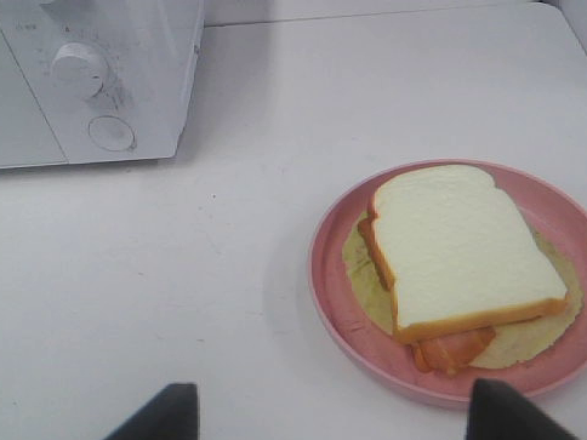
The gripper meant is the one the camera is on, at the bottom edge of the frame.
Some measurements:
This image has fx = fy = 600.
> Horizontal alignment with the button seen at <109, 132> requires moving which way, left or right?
left
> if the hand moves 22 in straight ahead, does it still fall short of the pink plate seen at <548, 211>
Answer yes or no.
No.
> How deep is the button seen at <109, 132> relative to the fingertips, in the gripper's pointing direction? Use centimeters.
40.8
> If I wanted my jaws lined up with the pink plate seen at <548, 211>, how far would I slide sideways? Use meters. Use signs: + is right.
+0.169
